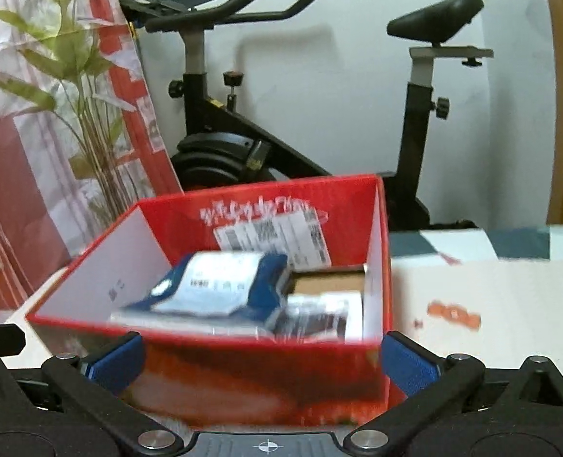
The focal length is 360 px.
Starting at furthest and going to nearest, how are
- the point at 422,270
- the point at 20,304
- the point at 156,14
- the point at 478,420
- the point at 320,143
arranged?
the point at 320,143, the point at 156,14, the point at 20,304, the point at 422,270, the point at 478,420

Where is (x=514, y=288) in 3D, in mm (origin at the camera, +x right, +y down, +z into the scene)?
(263, 63, 341)

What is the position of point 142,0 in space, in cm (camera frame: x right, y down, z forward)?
(-37.4, -64.0, 80.4)

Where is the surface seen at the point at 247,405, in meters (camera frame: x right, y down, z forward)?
(-0.023, 0.124, 0.232)

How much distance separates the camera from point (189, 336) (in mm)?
209

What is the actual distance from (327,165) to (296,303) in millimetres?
885

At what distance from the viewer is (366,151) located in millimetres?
1137

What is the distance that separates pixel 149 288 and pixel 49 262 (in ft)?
1.03

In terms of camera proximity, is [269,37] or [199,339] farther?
[269,37]

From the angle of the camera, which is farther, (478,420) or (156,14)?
(156,14)

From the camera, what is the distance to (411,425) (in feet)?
0.21

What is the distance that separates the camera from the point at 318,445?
58 mm

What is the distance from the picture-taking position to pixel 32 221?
54.4 centimetres

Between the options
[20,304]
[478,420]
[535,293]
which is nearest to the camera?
[478,420]

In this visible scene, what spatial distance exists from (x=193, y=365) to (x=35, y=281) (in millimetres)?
514

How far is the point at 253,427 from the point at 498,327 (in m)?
0.25

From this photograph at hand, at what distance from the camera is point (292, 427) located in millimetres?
236

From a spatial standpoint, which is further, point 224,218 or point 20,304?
point 20,304

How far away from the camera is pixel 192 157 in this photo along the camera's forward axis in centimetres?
99.8

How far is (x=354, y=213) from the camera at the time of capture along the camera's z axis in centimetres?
38.2

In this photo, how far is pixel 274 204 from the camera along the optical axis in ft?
1.31

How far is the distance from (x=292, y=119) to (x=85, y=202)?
2.381ft

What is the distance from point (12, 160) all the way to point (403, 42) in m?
1.04
